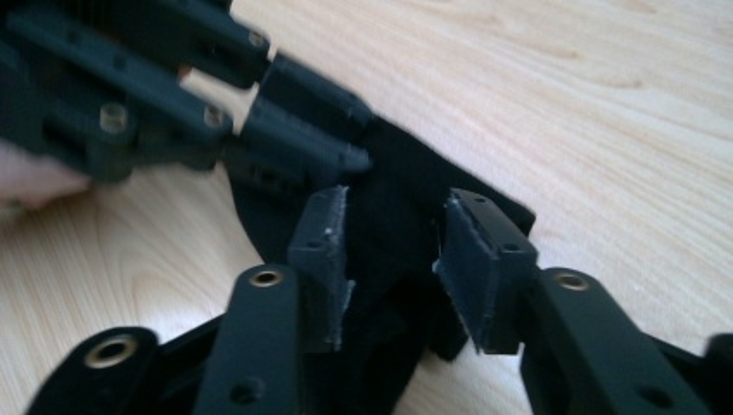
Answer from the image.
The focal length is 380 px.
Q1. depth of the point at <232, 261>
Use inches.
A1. 6.0 in

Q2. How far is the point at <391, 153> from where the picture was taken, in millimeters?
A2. 118 mm

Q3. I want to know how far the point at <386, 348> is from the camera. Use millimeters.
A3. 98 mm

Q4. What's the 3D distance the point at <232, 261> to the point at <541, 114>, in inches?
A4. 6.0 in

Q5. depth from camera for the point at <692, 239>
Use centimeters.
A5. 13.8 cm

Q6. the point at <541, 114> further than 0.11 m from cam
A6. yes

